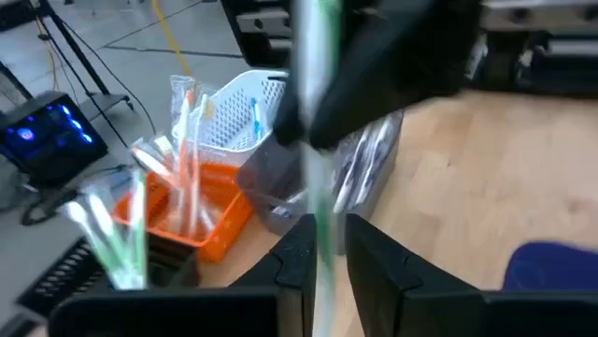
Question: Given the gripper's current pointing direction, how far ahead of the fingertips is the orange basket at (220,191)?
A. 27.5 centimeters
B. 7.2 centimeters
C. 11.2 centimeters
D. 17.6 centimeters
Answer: A

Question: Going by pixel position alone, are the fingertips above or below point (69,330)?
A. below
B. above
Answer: B

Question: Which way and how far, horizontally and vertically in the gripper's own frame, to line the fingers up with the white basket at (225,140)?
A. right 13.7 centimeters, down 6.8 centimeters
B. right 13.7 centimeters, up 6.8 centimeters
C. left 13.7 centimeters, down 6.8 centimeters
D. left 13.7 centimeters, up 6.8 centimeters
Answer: C

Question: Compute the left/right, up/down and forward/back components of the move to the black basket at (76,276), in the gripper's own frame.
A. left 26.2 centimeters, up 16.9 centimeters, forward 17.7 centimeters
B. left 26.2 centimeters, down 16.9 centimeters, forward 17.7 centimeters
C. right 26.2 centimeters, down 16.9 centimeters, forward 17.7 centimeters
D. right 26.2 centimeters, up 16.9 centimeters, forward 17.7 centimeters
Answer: B

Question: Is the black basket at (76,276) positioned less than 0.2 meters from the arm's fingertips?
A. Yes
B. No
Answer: B

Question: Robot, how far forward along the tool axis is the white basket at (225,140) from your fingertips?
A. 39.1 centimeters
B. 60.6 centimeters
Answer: A

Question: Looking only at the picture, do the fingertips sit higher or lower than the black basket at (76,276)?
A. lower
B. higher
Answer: B

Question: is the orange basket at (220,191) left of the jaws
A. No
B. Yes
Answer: B

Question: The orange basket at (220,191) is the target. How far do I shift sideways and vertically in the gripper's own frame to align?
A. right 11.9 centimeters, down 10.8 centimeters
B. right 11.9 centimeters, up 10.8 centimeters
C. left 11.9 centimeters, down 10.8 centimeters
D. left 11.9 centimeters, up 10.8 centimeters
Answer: C

